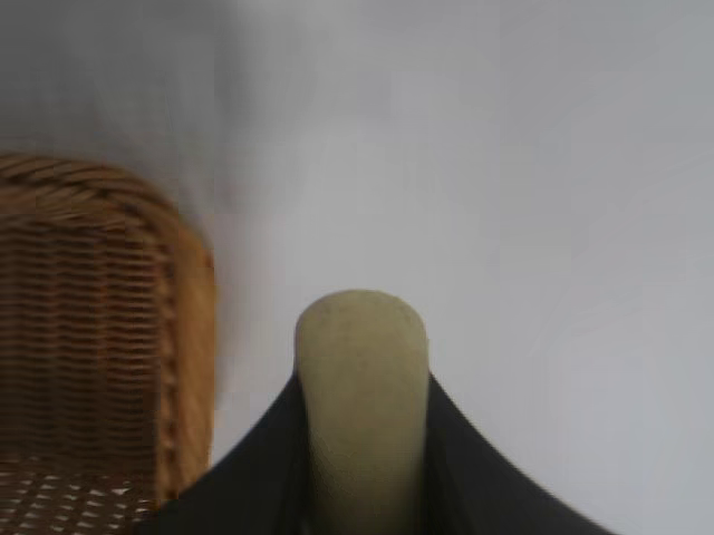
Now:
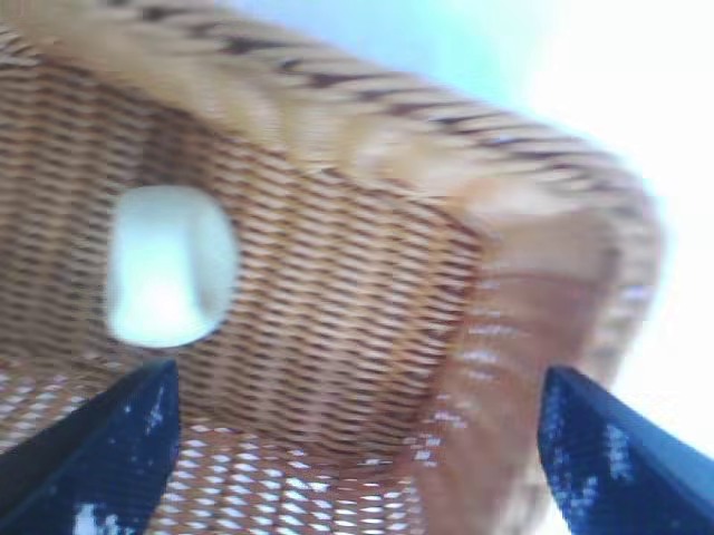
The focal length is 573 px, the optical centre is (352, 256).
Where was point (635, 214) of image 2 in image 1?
[140, 209]
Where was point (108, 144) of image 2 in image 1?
out of view
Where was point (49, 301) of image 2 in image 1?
out of view
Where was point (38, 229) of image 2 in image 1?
out of view
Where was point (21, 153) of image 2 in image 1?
out of view
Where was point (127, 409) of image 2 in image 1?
on the gripper
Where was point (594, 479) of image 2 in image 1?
on the gripper
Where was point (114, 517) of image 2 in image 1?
on the gripper
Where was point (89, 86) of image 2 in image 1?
out of view
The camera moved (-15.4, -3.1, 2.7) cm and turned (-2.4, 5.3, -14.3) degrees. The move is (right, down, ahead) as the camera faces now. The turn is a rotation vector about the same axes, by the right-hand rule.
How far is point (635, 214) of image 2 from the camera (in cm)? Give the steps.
In image 1: (140, 209)
Lens distortion: small
Without the rotation = (140, 209) rotated by (2.4, -5.3, 14.3) degrees = (99, 123)
Disparity in x = 99 − 635 = -536 px
Pixels from centre = 99 − 352 = -253 px
Depth = (focal length × move right − pixels from centre × move ahead) ÷ disparity = (573 × (-15.4) − (-253) × 2.7) ÷ (-536) = (-8824.2 − (-683.1)) ÷ (-536) = -8141.1 ÷ (-536) = 15.2 cm
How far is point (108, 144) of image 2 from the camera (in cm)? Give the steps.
In image 1: out of view, so can't triangulate
Depth ≈ 23.6 cm
